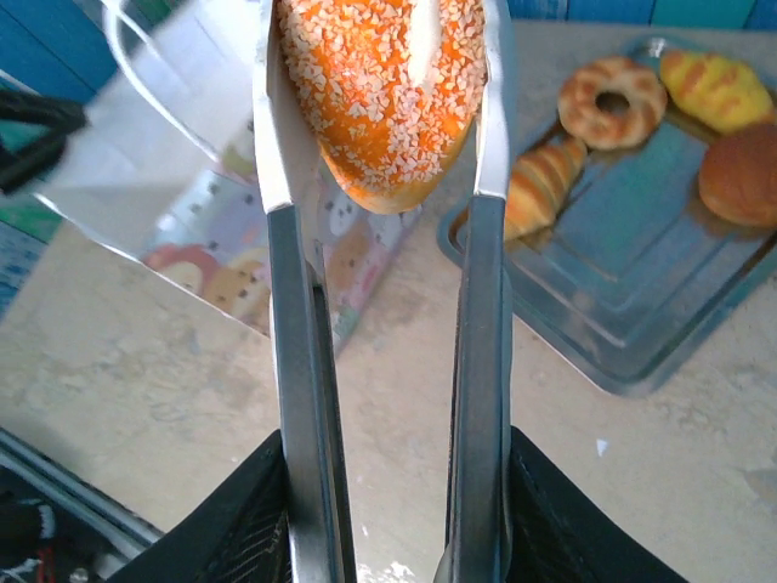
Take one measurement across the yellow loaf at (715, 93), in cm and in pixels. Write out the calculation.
Actual size ≈ 7.3 cm
Edges: (712, 130), (720, 54)
Apparent size = √((720 − 712)² + (130 − 54)²) = 76 px
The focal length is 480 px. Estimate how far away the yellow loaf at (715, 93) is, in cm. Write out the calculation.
Distance = focal length × actual size ÷ apparent size = 480 × 7.3 ÷ 76 = 46.1 cm
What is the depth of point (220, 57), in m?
0.376
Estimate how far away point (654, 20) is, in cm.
54.7
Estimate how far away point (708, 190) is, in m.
0.426
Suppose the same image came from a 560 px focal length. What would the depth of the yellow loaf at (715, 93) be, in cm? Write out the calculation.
Distance = focal length × actual size ÷ apparent size = 560 × 7.3 ÷ 76 = 53.8 cm
